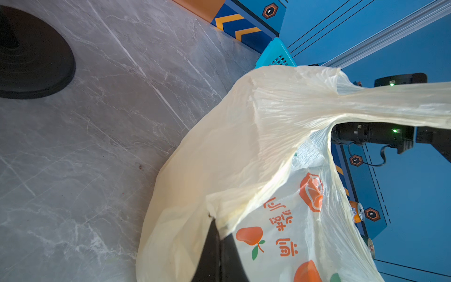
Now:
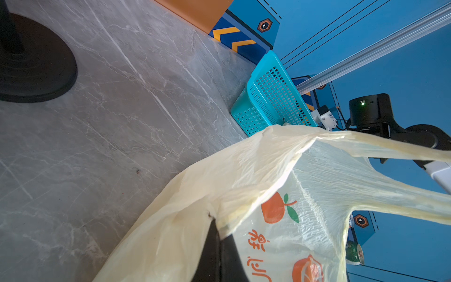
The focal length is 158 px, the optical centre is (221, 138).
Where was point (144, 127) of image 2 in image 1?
[145, 122]
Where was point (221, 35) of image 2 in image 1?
[224, 23]
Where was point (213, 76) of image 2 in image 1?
[216, 67]
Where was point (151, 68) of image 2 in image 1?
[152, 60]
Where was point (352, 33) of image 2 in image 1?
[366, 15]
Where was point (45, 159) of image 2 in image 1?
[46, 156]
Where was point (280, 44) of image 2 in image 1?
[287, 30]
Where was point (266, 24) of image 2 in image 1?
[271, 9]
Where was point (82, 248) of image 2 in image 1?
[86, 244]
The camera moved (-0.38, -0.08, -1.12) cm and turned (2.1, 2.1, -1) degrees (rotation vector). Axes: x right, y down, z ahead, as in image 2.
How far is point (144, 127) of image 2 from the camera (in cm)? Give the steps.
Match in image 1: (145, 122)
Lens distortion: small
With the camera's turn undone = (145, 122) rotated by (-2.1, -2.1, 1) degrees = (138, 126)
Shift in x = 138 - 144 = -6 px, too small to triangulate
Estimated depth ~ 29.5 cm
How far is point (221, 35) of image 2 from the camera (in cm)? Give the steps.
Match in image 1: (224, 23)
Lens distortion: small, but non-square pixels can throw off triangulation
Estimated depth ~ 51.9 cm
